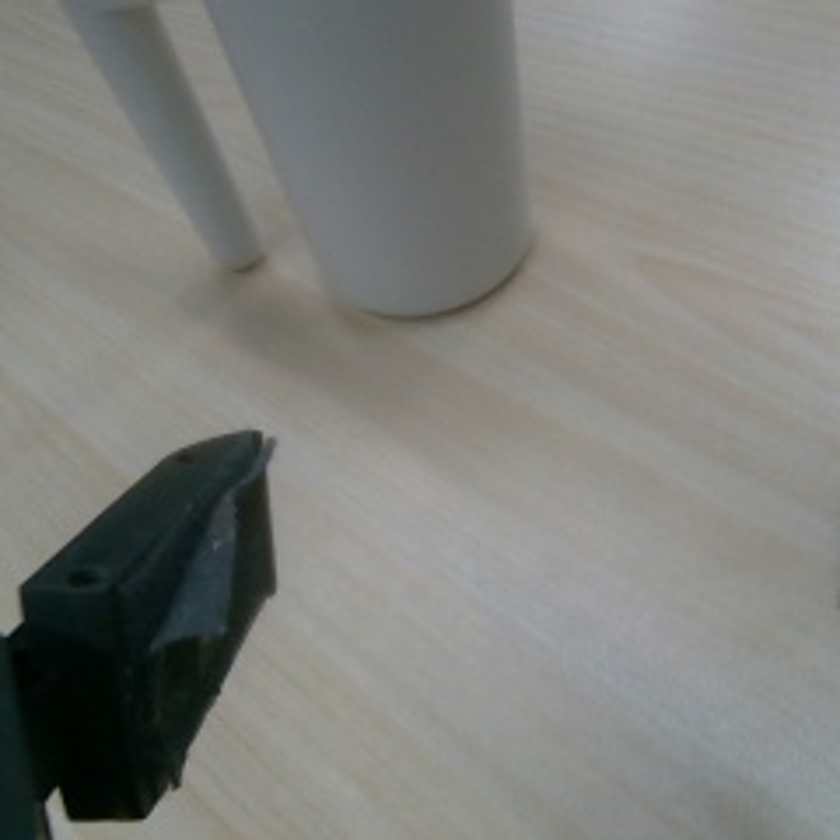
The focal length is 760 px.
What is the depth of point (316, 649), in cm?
17.1
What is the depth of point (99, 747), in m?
0.066
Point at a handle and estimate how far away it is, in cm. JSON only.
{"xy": [169, 134], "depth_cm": 21.8}
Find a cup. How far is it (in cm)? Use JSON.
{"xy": [386, 141], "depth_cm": 18.8}
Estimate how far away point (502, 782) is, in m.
0.149
